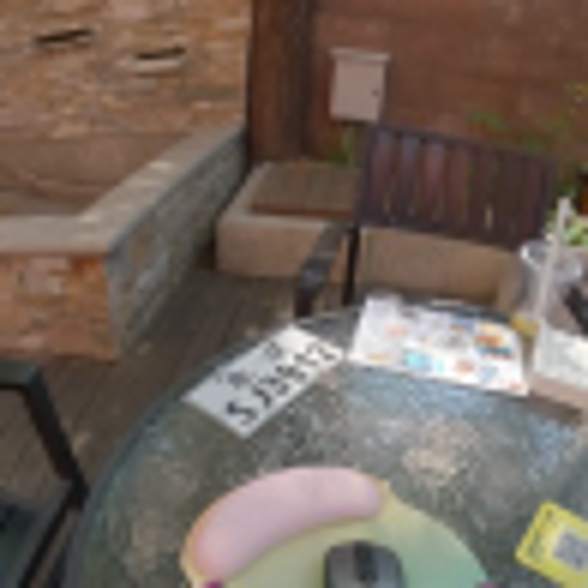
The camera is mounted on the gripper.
- From the camera, how far is the spot at pixel <75, 15> (metres)?
- 2.93 m
- From the camera, how far is the spot at pixel <267, 75> (metres)?
- 2.95 m
- From the camera, how far is the spot at pixel <477, 129> (metres)?
- 3.25 m
- From the camera, how far is the spot at pixel <171, 153> (metres)?
- 2.58 m
- From the camera, how far is the spot at pixel <153, 33> (metres)?
- 2.97 m
